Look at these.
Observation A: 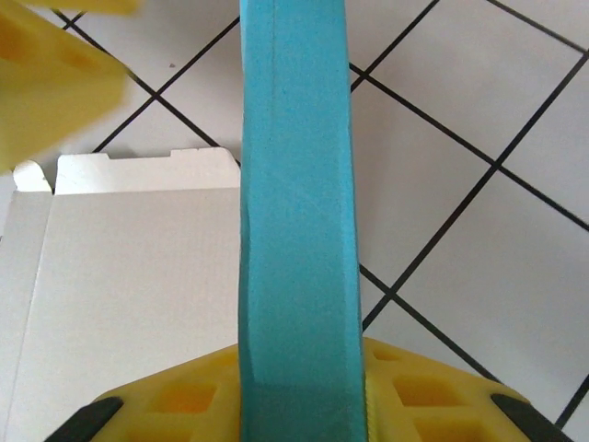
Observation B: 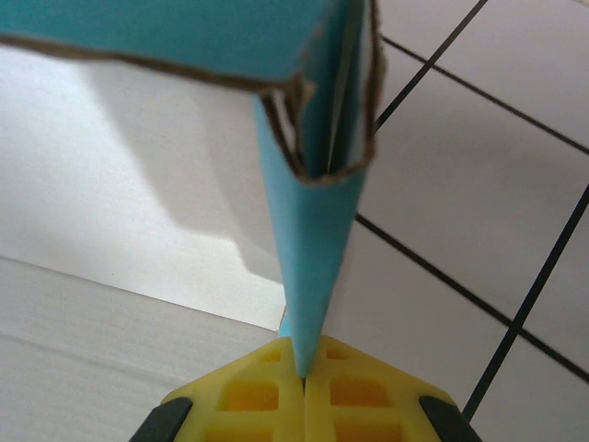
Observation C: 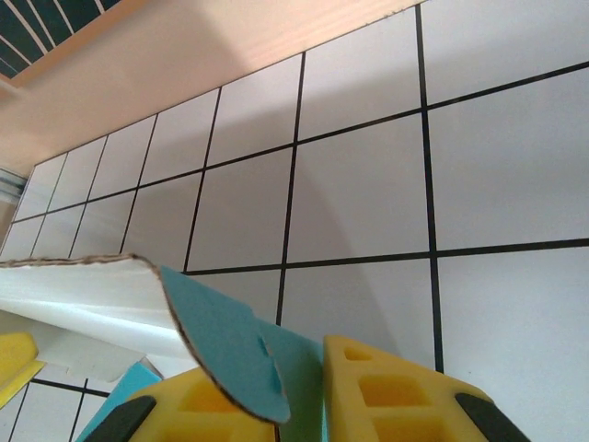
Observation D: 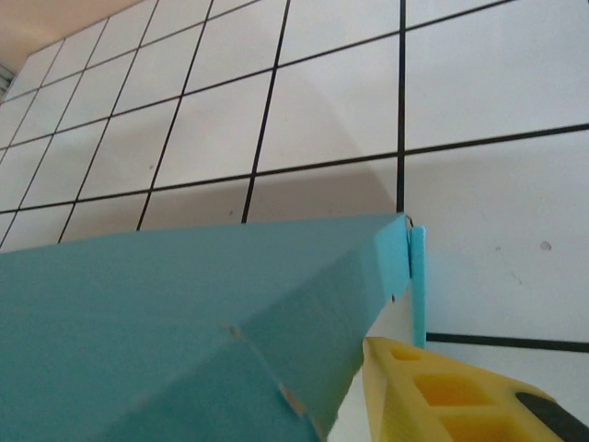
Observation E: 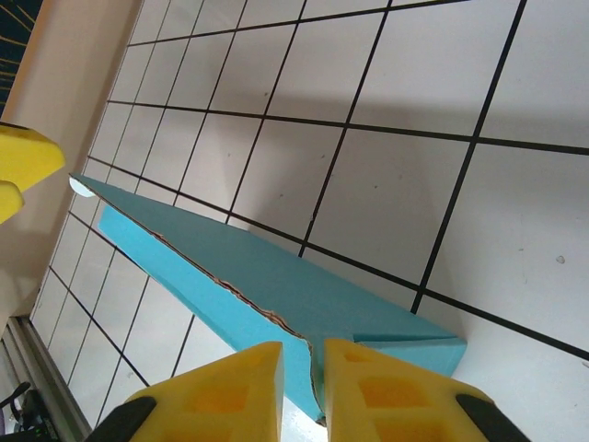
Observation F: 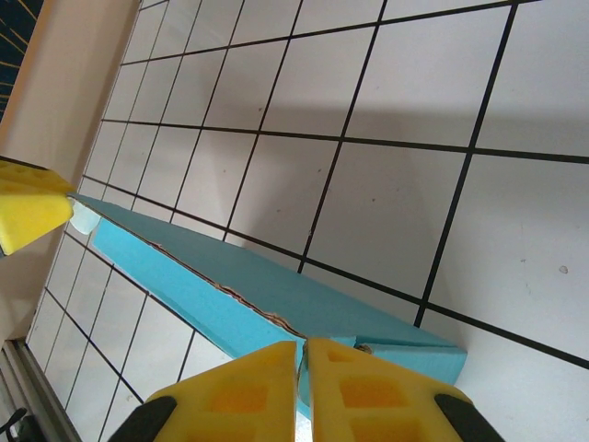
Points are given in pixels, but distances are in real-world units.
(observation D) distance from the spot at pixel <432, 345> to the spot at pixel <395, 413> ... 10.6 cm.
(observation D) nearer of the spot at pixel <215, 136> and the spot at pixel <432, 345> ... The spot at pixel <432, 345>.
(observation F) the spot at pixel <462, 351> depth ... 20.3 cm.
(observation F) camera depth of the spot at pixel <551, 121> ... 20.3 cm.
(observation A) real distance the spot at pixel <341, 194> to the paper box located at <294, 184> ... 1.0 cm.
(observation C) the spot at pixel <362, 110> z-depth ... 26.5 cm.
